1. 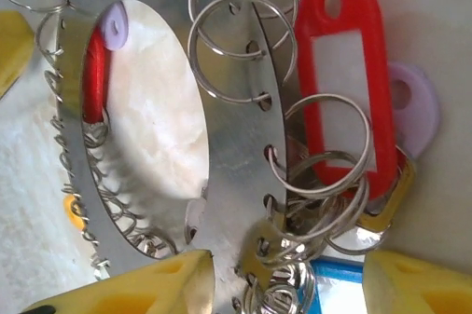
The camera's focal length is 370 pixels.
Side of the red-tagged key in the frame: left.
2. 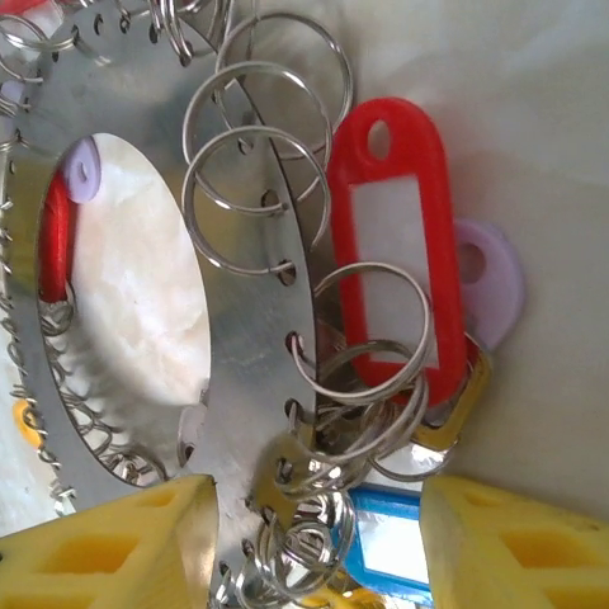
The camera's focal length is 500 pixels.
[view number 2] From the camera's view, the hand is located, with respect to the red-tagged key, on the right.
